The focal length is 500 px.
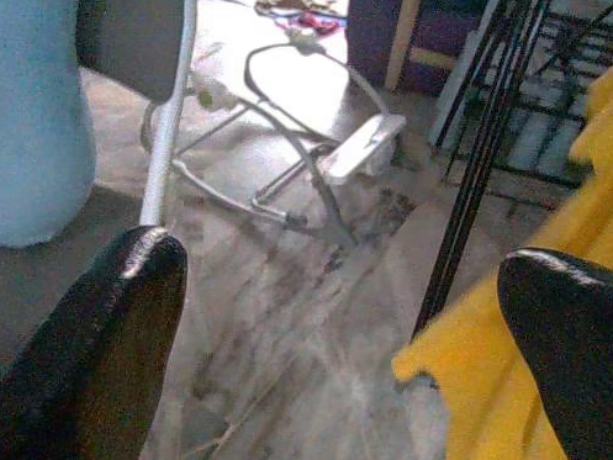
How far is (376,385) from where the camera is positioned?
0.87m

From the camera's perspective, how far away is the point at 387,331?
95.7cm

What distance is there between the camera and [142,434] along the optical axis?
0.269 ft

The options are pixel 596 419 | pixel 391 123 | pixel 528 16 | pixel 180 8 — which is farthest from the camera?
pixel 391 123

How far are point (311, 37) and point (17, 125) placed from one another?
0.91m

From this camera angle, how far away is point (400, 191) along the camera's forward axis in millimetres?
1267

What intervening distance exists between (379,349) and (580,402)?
878 mm

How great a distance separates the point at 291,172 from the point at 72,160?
81.1 centimetres

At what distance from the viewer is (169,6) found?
0.44m

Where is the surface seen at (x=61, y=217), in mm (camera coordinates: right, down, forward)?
(-244, -12, 500)

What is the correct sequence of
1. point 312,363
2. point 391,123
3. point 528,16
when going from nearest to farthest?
point 528,16 → point 312,363 → point 391,123

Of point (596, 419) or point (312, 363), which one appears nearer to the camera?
point (596, 419)

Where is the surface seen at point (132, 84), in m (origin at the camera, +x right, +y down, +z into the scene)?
(-0.159, -0.133, 0.460)

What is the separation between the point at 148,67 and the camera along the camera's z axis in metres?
0.45

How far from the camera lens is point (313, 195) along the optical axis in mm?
1200

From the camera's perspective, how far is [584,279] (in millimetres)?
79

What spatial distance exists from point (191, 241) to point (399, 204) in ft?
1.67

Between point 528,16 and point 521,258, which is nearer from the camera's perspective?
point 521,258

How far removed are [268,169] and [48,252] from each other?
0.78 meters

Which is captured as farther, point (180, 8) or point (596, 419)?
point (180, 8)

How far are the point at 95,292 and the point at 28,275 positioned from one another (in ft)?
1.60

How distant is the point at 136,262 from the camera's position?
81 millimetres

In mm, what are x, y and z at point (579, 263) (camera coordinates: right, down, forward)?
(47, 6, 86)
